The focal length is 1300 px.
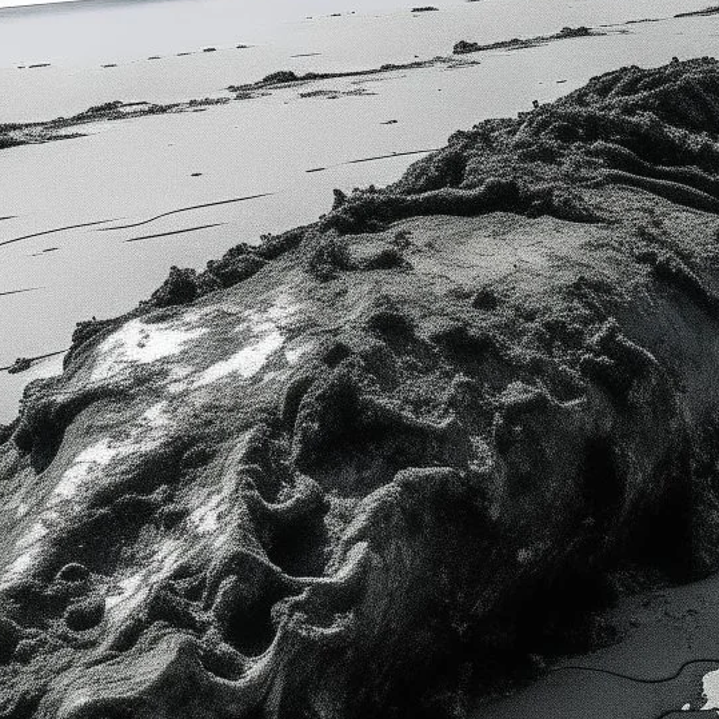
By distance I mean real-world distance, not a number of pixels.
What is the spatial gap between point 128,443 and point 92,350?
0.45 meters

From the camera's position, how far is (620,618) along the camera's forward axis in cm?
258

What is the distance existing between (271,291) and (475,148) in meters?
1.06

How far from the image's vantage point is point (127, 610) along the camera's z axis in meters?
2.00

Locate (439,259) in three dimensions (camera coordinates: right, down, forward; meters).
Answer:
(0.18, -0.22, 2.89)

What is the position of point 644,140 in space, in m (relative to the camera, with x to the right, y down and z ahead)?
(0.80, -0.61, 3.63)

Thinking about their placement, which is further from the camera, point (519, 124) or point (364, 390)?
point (519, 124)

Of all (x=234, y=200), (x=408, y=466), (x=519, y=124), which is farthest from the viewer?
(x=234, y=200)

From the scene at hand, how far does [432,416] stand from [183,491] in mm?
479

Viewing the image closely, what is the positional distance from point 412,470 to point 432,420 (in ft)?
0.47

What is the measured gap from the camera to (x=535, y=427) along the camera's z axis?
2.46 meters

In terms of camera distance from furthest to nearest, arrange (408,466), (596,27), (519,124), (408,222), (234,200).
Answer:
(596,27) → (234,200) → (519,124) → (408,222) → (408,466)

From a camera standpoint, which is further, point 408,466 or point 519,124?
point 519,124

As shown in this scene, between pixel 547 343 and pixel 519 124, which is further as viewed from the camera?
pixel 519 124

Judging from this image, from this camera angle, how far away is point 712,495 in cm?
283

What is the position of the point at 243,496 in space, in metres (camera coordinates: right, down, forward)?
(-0.19, 0.23, 2.14)

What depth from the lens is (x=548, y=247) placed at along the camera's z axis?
2966 millimetres

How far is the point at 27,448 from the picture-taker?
254 cm

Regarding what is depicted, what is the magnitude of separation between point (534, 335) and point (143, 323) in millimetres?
797

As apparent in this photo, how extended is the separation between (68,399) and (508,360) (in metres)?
0.84

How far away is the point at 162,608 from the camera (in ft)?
6.47

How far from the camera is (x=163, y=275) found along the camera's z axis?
455 centimetres

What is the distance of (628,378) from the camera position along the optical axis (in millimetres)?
2643
